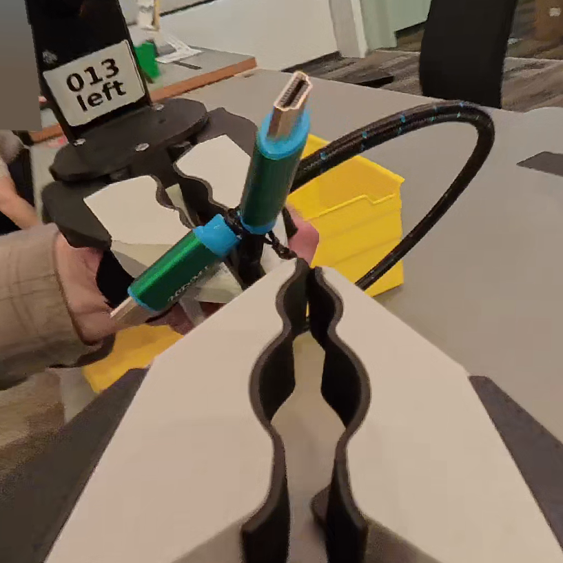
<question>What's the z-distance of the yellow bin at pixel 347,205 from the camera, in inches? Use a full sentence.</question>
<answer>The yellow bin at pixel 347,205 appears at a camera distance of 17.5 in.</answer>
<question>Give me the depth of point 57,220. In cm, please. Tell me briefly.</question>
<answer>Point 57,220 appears at a camera distance of 22.0 cm.</answer>
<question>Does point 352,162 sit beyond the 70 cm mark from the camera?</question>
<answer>No.</answer>
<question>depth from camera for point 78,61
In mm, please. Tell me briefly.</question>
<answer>Point 78,61 lies at roughly 250 mm from the camera.</answer>
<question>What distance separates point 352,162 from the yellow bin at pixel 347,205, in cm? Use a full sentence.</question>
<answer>The actual distance between point 352,162 and the yellow bin at pixel 347,205 is close to 10.5 cm.</answer>
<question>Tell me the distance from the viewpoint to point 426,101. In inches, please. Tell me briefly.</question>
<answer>The distance from the camera to point 426,101 is 41.8 in.</answer>
